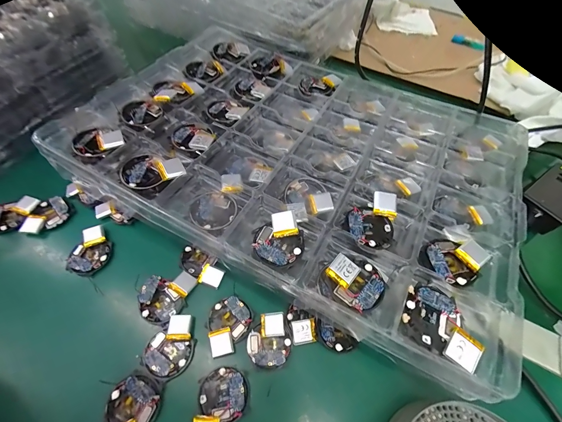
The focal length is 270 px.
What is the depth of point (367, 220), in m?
0.23
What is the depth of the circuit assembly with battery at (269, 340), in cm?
25.8
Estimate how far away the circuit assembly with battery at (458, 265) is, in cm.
22.9
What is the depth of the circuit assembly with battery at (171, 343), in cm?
25.0
